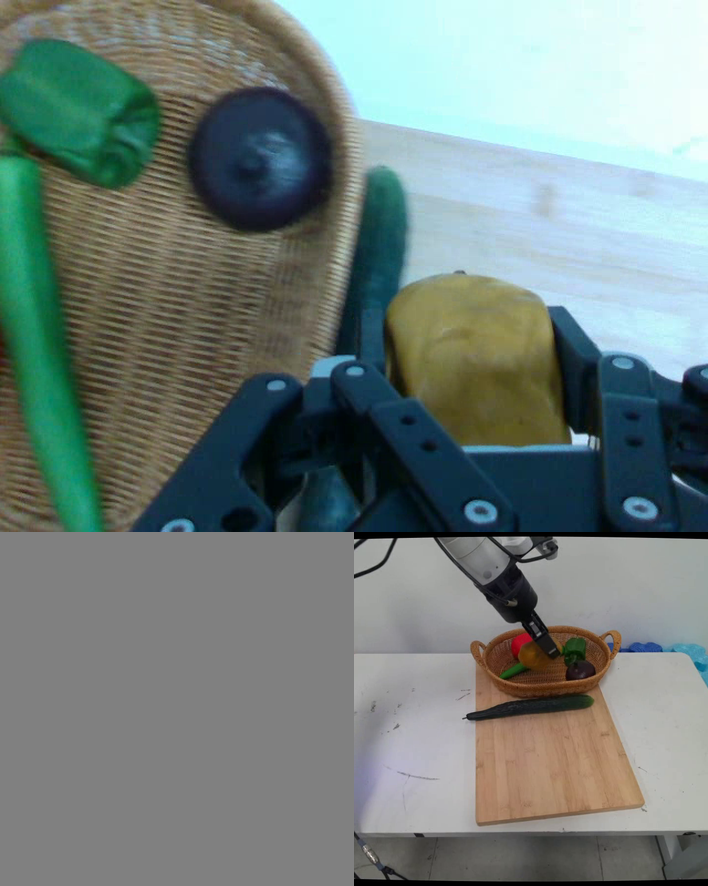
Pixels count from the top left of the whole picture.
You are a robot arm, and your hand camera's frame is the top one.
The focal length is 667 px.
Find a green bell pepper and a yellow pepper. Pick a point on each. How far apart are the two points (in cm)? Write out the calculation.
Green bell pepper: at (78, 111), depth ≈ 36.7 cm
Yellow pepper: at (478, 355), depth ≈ 16.3 cm
Gap in the image plane ≈ 20.9 cm
Depth gap = 36.7 − 16.3 = 20.4 cm
Straight-line distance = √(gap in the image plane² + depth gap²) = √(20.9² + 20.4²) = 29.2 cm
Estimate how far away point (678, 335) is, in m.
0.42
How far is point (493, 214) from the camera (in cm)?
43.3
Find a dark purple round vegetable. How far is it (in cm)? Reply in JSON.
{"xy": [259, 157], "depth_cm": 35.6}
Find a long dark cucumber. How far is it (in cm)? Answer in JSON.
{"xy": [378, 249], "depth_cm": 38.9}
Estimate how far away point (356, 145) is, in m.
0.36
